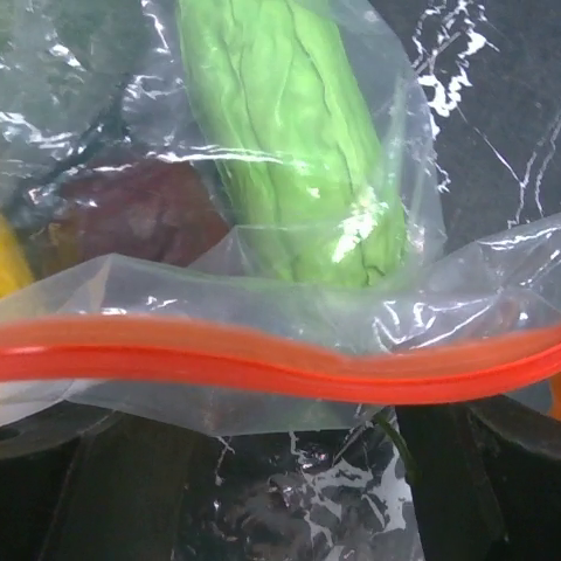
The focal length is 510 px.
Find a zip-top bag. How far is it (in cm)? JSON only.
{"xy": [470, 269], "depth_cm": 15.8}
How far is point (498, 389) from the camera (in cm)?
10.0
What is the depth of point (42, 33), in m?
0.15
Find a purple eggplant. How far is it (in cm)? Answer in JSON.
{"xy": [137, 210], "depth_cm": 15.0}
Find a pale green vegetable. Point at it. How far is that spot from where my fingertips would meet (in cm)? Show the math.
Where the fingertips would meet: at (293, 345), depth ≈ 14.9 cm
Pale green vegetable: at (299, 140), depth ≈ 14.5 cm
Forward = object depth − fingertip depth = 14.5 − 14.9 = -0.4 cm
Right of the fingertips ≈ 0.2 cm
Down from the fingertips ≈ -5.9 cm
Straight-line distance = √(forward² + right² + down²) = √((-0.4)² + 0.2² + (-5.9)²) = 5.9 cm
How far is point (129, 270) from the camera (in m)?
0.14
